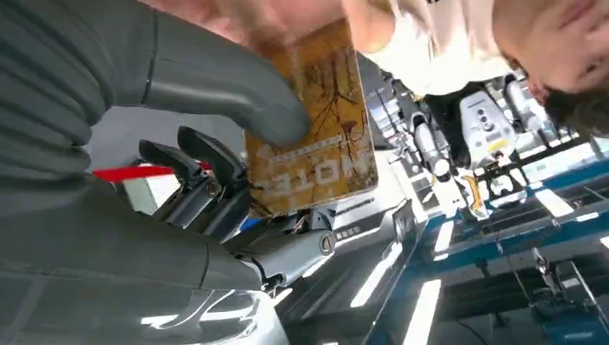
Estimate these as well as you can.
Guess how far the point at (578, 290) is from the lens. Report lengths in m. Around 1.523 meters
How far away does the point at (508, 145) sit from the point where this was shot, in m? Around 1.689 meters
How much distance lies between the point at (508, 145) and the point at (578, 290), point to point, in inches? Around 31.0 inches
